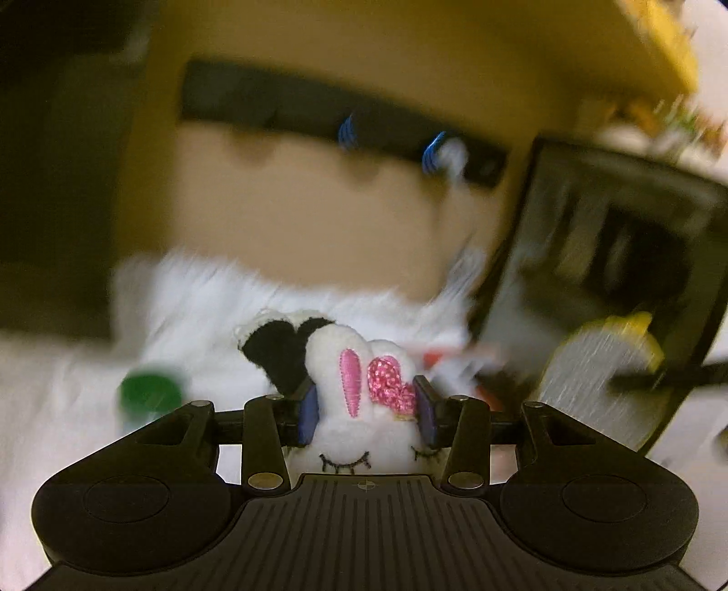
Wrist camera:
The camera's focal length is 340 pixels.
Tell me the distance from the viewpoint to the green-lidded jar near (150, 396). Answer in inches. 9.2 in
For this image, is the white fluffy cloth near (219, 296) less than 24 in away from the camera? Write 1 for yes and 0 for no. 1
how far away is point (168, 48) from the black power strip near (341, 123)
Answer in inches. 9.9 in
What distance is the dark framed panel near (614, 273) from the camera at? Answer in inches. 14.5 in
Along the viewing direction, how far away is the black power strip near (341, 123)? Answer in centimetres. 40.1 cm
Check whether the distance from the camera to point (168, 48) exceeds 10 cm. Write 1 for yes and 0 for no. 1
